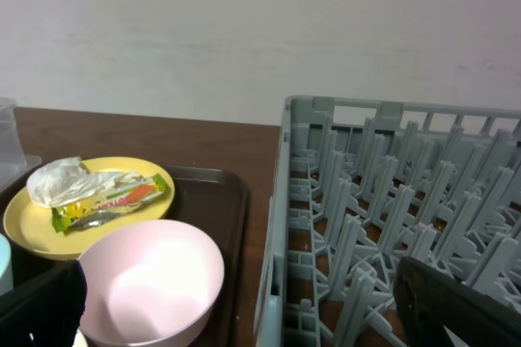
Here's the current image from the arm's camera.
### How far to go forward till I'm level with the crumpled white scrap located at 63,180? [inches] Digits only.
10.1

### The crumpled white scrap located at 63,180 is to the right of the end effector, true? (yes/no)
no

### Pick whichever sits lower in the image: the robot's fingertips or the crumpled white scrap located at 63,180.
the robot's fingertips

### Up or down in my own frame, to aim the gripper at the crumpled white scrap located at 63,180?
down

